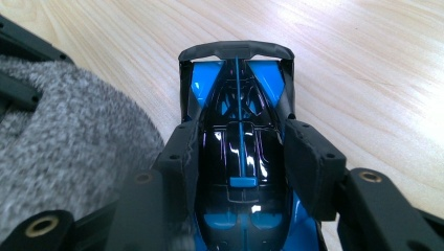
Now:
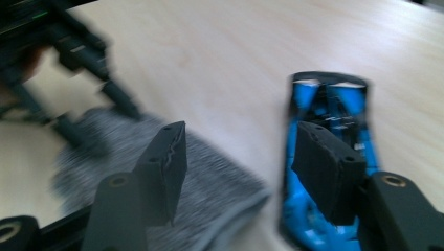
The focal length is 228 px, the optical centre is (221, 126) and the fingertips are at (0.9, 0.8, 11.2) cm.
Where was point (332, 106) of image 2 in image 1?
[243, 94]
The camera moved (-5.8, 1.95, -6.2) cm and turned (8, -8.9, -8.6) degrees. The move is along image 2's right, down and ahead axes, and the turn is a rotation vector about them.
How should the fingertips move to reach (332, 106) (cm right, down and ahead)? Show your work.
In image 1: (243, 94)
Lens distortion: small
Without the rotation = (243, 94) rotated by (-8, 8.9, 8.6) degrees = (281, 132)
Parallax in x = 281 - 332 = -51 px
Pixels from centre = 281 - 221 = 60 px
Depth = (focal length * move right - pixels from centre * move ahead) / parallax = (228 * (-5.8) - 60 * (-6.2)) / (-51) = (-1322.4 - (-372)) / (-51) = -950.4 / (-51) = 18.6 cm
Right of the camera = (x - centre x) * depth / focal length = (332 - 221) * 18.6 / 228 = 9.1 cm
Down from the camera = (y - centre y) * depth / focal length = (106 - 126) * 18.6 / 228 = -1.6 cm
From the fingertips = (right, down, depth) - fingertips = (9.1, -1.6, 18.6) - (0.9, 0.8, 11.2) = (8.2, -2.4, 7.4) cm
Between the fingers? no
